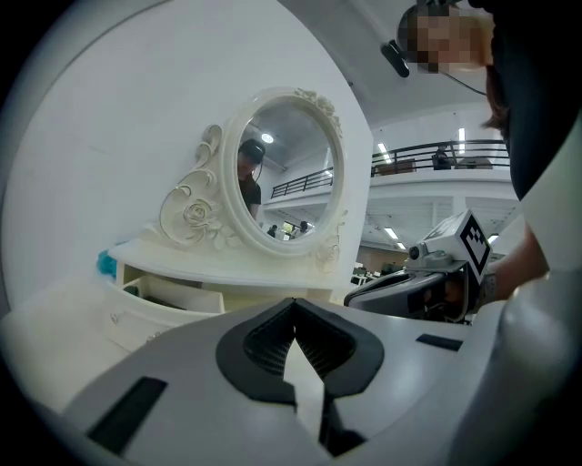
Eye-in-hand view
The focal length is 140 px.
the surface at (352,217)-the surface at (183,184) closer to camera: surface at (183,184)
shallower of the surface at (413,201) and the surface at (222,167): surface at (222,167)
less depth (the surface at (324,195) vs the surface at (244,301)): surface at (244,301)
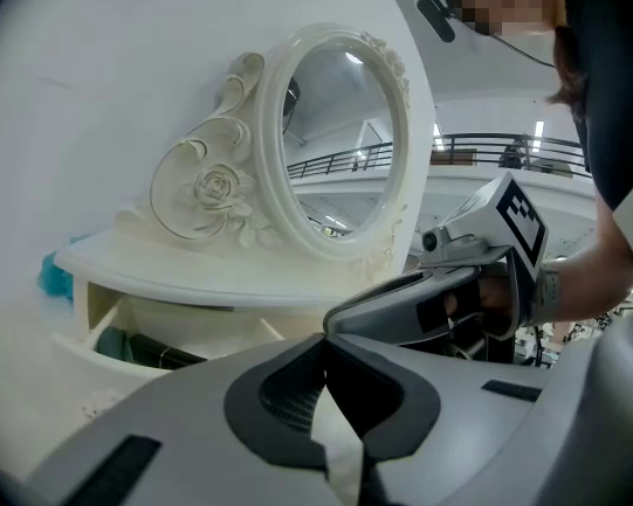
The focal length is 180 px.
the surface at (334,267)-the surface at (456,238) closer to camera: surface at (456,238)
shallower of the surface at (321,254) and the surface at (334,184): surface at (321,254)
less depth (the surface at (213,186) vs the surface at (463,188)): surface at (213,186)
